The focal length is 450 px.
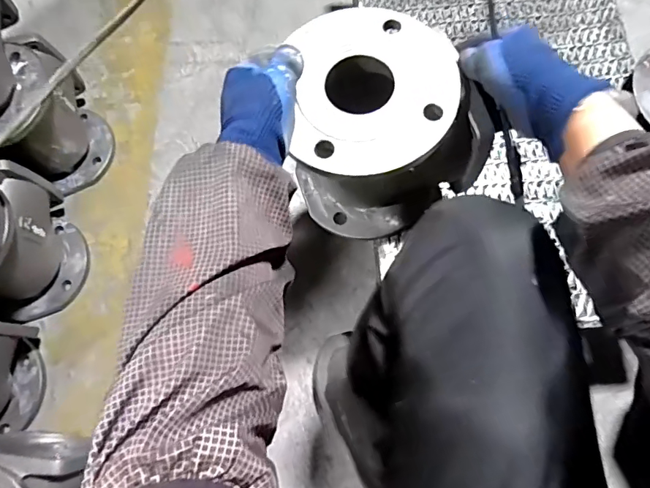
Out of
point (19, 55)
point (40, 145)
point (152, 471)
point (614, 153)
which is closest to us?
point (152, 471)

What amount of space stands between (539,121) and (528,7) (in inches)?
17.65

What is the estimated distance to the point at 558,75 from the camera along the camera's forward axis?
12.07 inches

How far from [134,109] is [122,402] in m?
0.772

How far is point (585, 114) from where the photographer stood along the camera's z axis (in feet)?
0.958

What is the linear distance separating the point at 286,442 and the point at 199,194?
514 millimetres

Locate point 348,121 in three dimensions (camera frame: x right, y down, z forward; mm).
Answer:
(21, -110, 395)

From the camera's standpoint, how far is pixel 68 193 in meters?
0.815

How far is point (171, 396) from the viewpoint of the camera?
236 millimetres

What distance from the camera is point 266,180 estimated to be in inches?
12.34

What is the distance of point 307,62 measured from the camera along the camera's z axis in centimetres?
41.3

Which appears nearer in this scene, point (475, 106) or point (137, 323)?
point (137, 323)

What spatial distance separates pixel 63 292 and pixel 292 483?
49.0 cm

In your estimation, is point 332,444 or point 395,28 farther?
point 332,444

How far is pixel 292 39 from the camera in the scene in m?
0.423

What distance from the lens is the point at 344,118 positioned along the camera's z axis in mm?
396

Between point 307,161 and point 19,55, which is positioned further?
point 19,55

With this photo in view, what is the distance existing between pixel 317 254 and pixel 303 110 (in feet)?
1.371

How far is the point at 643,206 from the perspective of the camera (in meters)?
0.227

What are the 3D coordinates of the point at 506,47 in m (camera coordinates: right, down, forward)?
(0.143, -0.155, 0.339)

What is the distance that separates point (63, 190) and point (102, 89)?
22.7 centimetres

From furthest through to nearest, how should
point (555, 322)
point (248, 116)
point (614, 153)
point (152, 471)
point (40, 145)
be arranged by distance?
point (40, 145) → point (248, 116) → point (555, 322) → point (614, 153) → point (152, 471)

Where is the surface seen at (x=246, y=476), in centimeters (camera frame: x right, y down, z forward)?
(-3.7, 11.0, 21.8)
